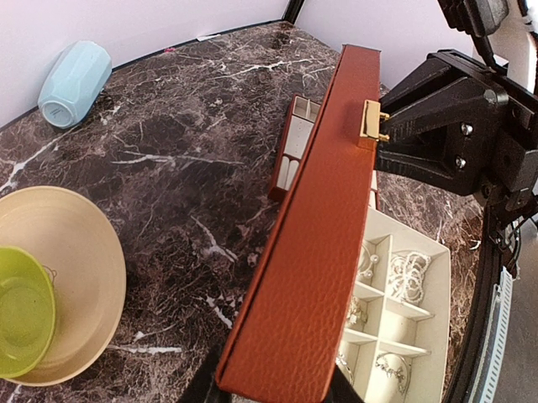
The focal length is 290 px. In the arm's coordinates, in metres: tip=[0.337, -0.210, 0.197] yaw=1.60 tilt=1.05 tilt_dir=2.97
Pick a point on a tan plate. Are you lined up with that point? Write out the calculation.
Tan plate: pixel (49, 222)
Spot straight below the gripper: (268, 355)
Error right in the picture ≈ -0.183 m
Error up in the picture ≈ 0.117 m
Picture right, in the arm's axes = (cos(yaw), sin(yaw)) = (cos(1.60), sin(1.60)) = (-0.029, 1.000)
Picture up, in the arm's axes = (-sin(yaw), cos(yaw)) = (-1.000, -0.029)
Move = error right × picture right + error up × picture up = -0.183 × (-0.029, 1.000) + 0.117 × (-1.000, -0.029) = (-0.112, -0.186) m
New position = tip + move = (0.337, -0.210) + (-0.112, -0.186) = (0.225, -0.396) m
Distance to move = √((-0.112)² + (-0.186)²) = 0.217 m
Lined up (within 0.02 m)? 0.217 ≥ 0.02, so no
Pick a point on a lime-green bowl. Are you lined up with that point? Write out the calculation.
Lime-green bowl: pixel (27, 293)
Spot straight below the gripper: (268, 355)
Error right in the picture ≈ -0.180 m
Error up in the picture ≈ 0.036 m
Picture right, in the arm's axes = (cos(yaw), sin(yaw)) = (cos(1.60), sin(1.60)) = (-0.029, 1.000)
Picture up, in the arm's axes = (-sin(yaw), cos(yaw)) = (-1.000, -0.029)
Move = error right × picture right + error up × picture up = -0.180 × (-0.029, 1.000) + 0.036 × (-1.000, -0.029) = (-0.031, -0.181) m
New position = tip + move = (0.337, -0.210) + (-0.031, -0.181) = (0.306, -0.391) m
Distance to move = √((-0.031)² + (-0.181)²) = 0.184 m
Lined up (within 0.02 m)? 0.184 ≥ 0.02, so no
